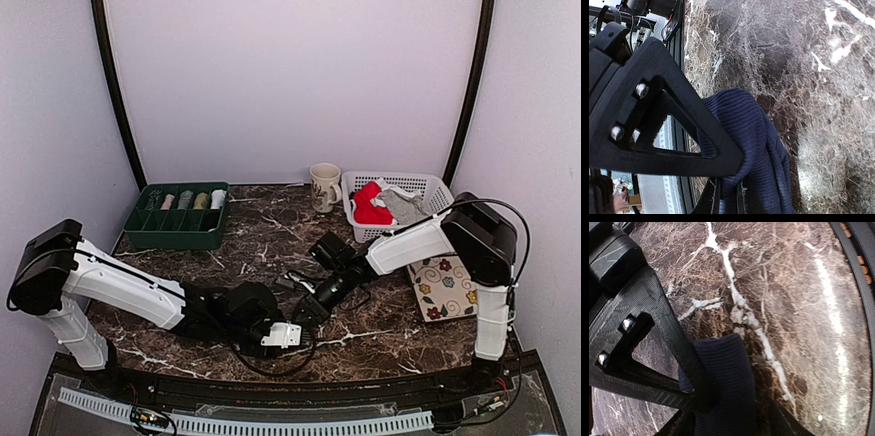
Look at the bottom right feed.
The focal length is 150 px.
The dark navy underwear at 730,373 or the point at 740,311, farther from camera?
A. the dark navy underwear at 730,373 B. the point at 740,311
B
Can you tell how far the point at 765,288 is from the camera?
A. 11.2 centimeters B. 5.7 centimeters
A
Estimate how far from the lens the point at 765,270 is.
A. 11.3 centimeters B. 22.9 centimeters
A
